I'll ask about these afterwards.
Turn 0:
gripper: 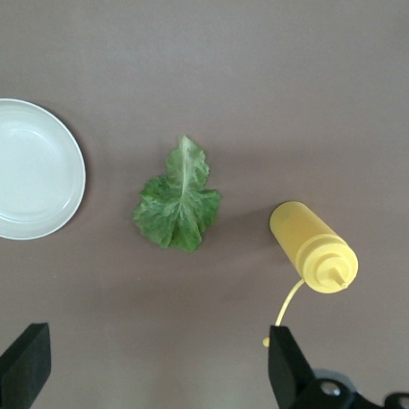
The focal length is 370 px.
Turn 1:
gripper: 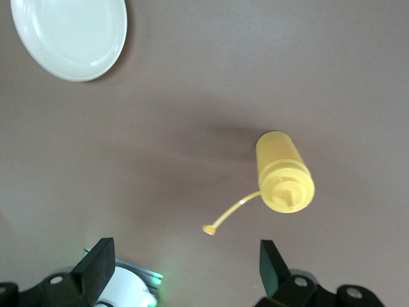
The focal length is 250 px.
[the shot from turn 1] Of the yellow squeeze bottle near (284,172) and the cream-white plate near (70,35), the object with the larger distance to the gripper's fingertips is the cream-white plate.
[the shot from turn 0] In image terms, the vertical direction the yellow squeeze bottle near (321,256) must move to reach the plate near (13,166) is up.
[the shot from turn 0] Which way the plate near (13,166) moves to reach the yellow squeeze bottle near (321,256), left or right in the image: right.
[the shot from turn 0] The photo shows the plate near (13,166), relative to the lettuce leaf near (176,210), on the left.
